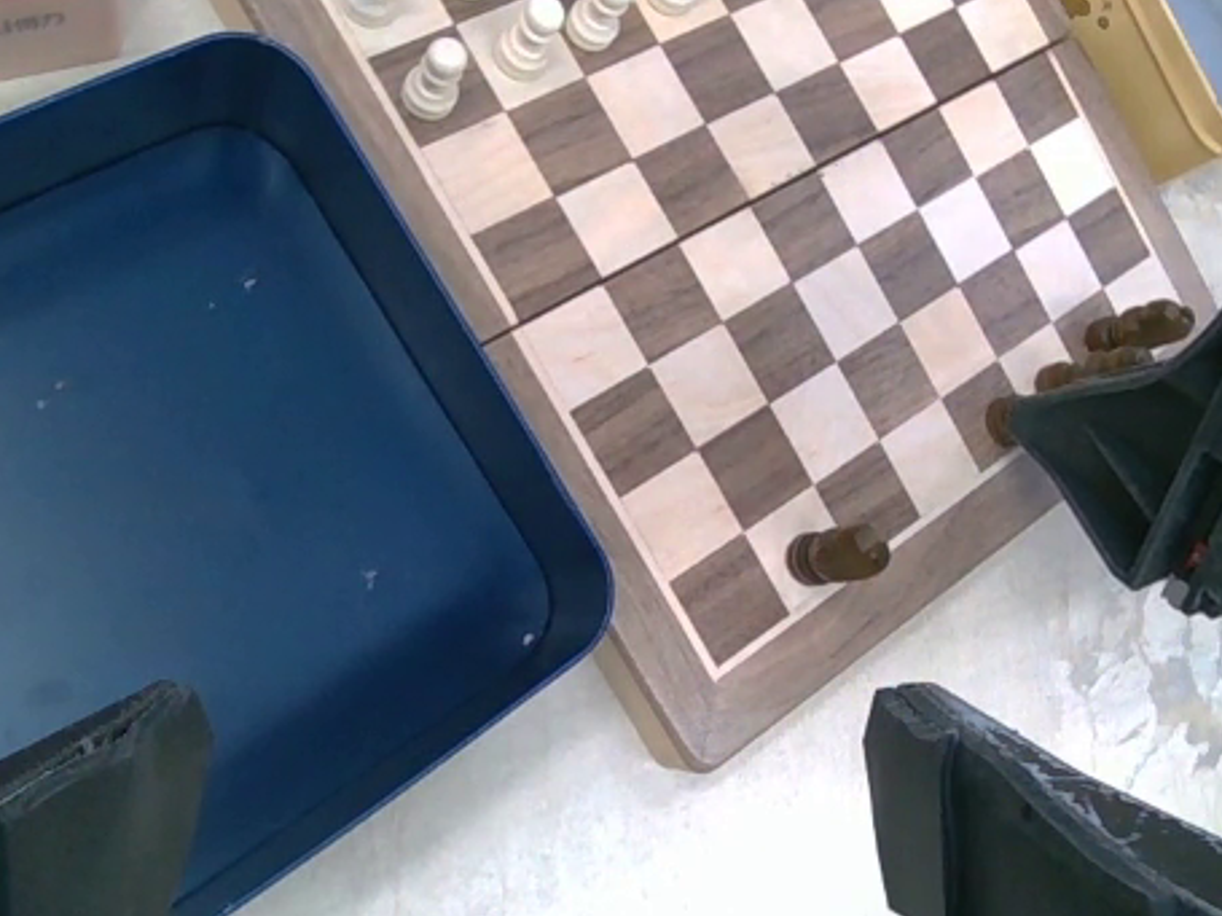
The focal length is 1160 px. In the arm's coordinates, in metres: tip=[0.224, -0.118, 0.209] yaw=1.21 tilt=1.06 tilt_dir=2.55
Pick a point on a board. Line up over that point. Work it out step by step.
Board: pixel (796, 218)
Going straight down, the gripper lands at: (322, 722)
Error right in the picture ≈ 0.141 m
Error up in the picture ≈ 0.163 m
Picture right, in the arm's axes = (cos(yaw), sin(yaw)) = (cos(1.21), sin(1.21)) = (0.353, 0.936)
Picture up, in the arm's axes = (-sin(yaw), cos(yaw)) = (-0.936, 0.353)
Move = error right × picture right + error up × picture up = 0.141 × (0.353, 0.936) + 0.163 × (-0.936, 0.353) = (-0.103, 0.190) m
New position = tip + move = (0.224, -0.118) + (-0.103, 0.190) = (0.121, 0.072) m
Length of the move = √((-0.103)² + 0.190²) = 0.216 m
Lined up already (within 0.02 m)? 0.216 ≥ 0.02, so no
